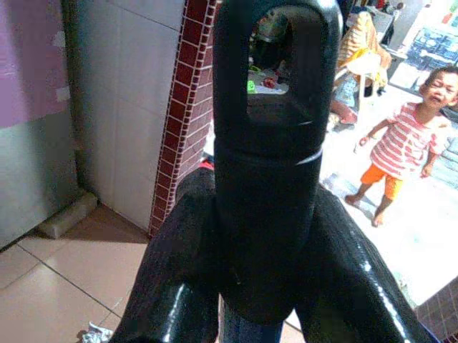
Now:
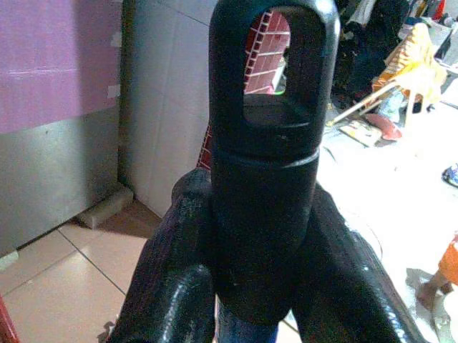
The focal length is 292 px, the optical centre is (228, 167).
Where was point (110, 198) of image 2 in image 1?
[72, 205]
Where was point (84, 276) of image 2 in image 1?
[51, 288]
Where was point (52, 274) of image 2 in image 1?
[14, 291]
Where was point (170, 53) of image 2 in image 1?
[119, 52]
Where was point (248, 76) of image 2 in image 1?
[199, 69]
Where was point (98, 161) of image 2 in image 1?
[54, 168]
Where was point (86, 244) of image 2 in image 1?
[50, 255]
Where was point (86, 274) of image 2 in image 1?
[54, 285]
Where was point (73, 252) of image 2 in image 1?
[36, 265]
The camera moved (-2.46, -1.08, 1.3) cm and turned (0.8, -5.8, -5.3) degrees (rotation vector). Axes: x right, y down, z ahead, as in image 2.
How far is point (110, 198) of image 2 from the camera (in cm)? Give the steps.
In image 1: (72, 205)
Lens distortion: small
Without the rotation = (72, 205) rotated by (-0.8, 5.8, 5.3) degrees = (105, 195)
Disparity in x = 105 - 110 = -5 px, too small to triangulate
Depth by eye ≈ 109.2 cm
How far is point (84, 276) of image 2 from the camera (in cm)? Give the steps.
In image 1: (51, 288)
Lens distortion: small
Without the rotation = (51, 288) rotated by (-0.8, 5.8, 5.3) degrees = (79, 271)
Disparity in x = 79 - 84 = -5 px, too small to triangulate
Depth by eye ≈ 92.0 cm
